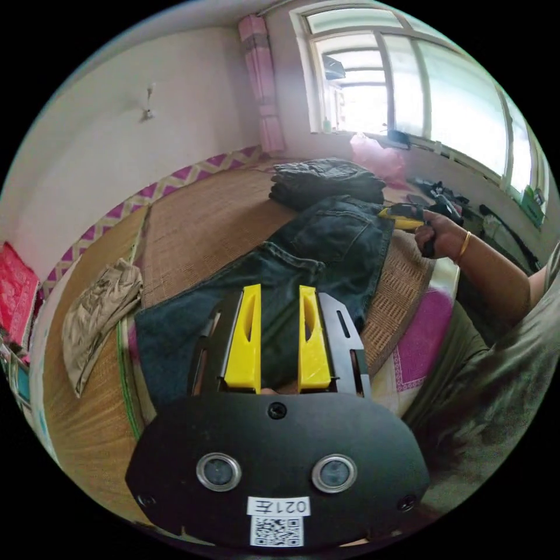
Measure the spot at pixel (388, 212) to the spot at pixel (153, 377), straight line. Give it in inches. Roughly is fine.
27in

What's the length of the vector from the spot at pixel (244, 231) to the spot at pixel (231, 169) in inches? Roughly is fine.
60in

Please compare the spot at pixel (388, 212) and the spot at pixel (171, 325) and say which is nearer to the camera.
the spot at pixel (171, 325)

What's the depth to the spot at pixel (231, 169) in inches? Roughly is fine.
60in

